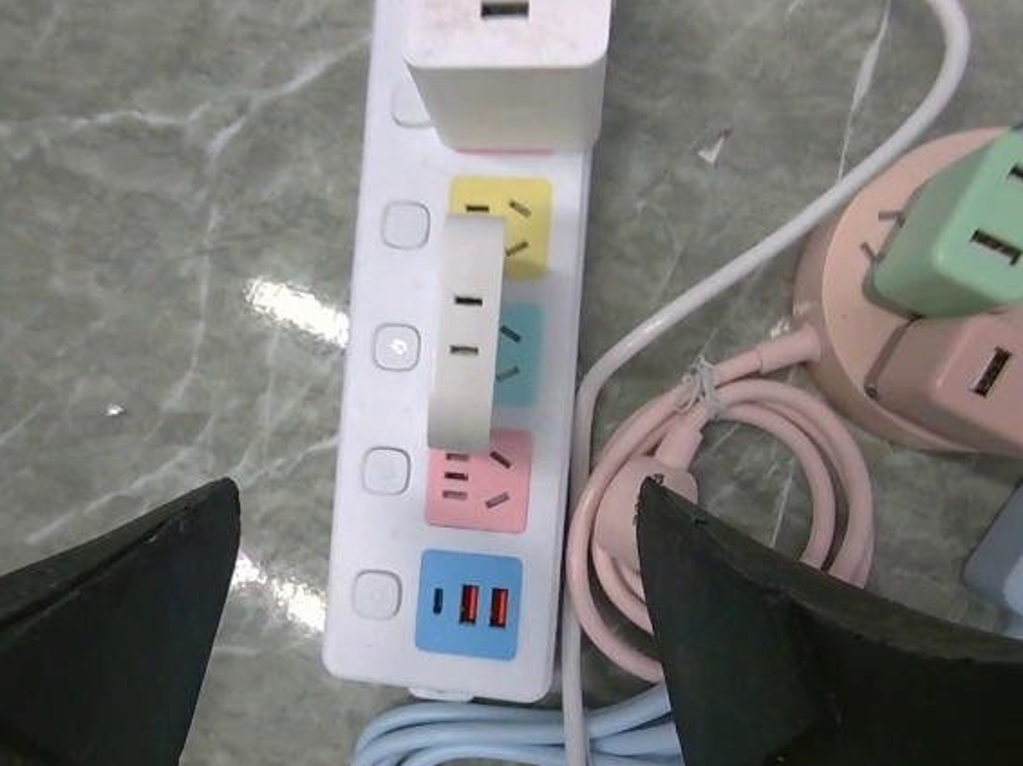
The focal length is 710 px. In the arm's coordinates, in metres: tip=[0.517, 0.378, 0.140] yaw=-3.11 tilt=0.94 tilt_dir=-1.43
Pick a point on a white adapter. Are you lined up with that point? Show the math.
White adapter: pixel (503, 55)
Spot straight below the gripper: (486, 483)
Offset right in the image ≈ 0.013 m
Offset up in the image ≈ 0.113 m
Image right, in the arm's axes = (cos(yaw), sin(yaw)) = (cos(-3.11), sin(-3.11)) = (-1.000, -0.032)
Image up, in the arm's axes = (-sin(yaw), cos(yaw)) = (0.032, -1.000)
Move = offset right * image right + offset up * image up = 0.013 * (-1.000, -0.032) + 0.113 * (0.032, -1.000) = (-0.009, -0.113) m
New position = tip + move = (0.517, 0.378) + (-0.009, -0.113) = (0.508, 0.265) m
Distance to move = sqrt((-0.009)^2 + (-0.113)^2) = 0.113 m
Lined up (within 0.02 m)? 0.113 >= 0.02, so no
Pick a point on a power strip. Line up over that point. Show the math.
Power strip: pixel (447, 537)
Spot straight below the gripper: (486, 483)
Offset right in the image ≈ -0.013 m
Offset up in the image ≈ -0.019 m
Image right, in the arm's axes = (cos(yaw), sin(yaw)) = (cos(-3.11), sin(-3.11)) = (-1.000, -0.032)
Image up, in the arm's axes = (-sin(yaw), cos(yaw)) = (0.032, -1.000)
Move = offset right * image right + offset up * image up = -0.013 * (-1.000, -0.032) + (-0.019) * (0.032, -1.000) = (0.012, 0.019) m
New position = tip + move = (0.517, 0.378) + (0.012, 0.019) = (0.529, 0.397) m
Distance to move = sqrt(0.012^2 + 0.019^2) = 0.022 m
Already lined up (within 0.02 m)? 0.022 >= 0.02, so no
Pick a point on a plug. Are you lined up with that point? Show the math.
Plug: pixel (953, 261)
Spot straight below the gripper: (486, 483)
Offset right in the image ≈ 0.124 m
Offset up in the image ≈ 0.057 m
Image right, in the arm's axes = (cos(yaw), sin(yaw)) = (cos(-3.11), sin(-3.11)) = (-1.000, -0.032)
Image up, in the arm's axes = (-sin(yaw), cos(yaw)) = (0.032, -1.000)
Move = offset right * image right + offset up * image up = 0.124 * (-1.000, -0.032) + 0.057 * (0.032, -1.000) = (-0.122, -0.061) m
New position = tip + move = (0.517, 0.378) + (-0.122, -0.061) = (0.395, 0.317) m
Distance to move = sqrt((-0.122)^2 + (-0.061)^2) = 0.136 m
Lined up (within 0.02 m)? 0.136 >= 0.02, so no
